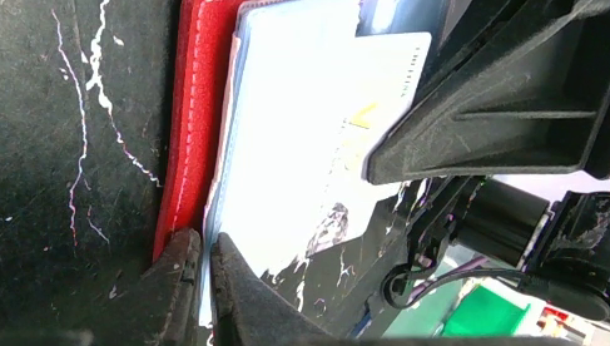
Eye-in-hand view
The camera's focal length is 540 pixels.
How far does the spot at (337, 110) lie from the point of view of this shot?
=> 17.8 cm.
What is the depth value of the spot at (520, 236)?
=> 44.5 cm.
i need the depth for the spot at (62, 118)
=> 9.7 cm.
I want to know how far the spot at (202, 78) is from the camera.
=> 12.4 cm.
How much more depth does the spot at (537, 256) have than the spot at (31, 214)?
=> 33.4 cm.
